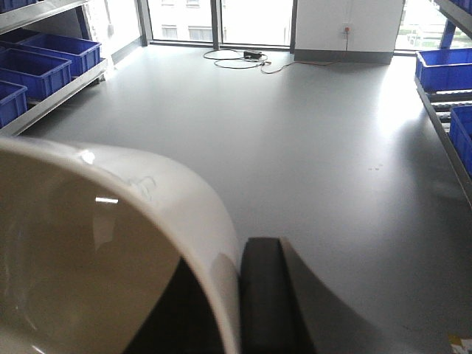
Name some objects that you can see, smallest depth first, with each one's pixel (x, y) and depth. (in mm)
1. blue plastic crate: [12, 97]; 1999 mm
2. metal shelf rack: [21, 17]; 2057 mm
3. blue plastic crate: [43, 75]; 2227 mm
4. blue plastic crate: [440, 69]; 2268 mm
5. blue plastic crate: [84, 54]; 2605 mm
6. black power strip: [253, 54]; 3613 mm

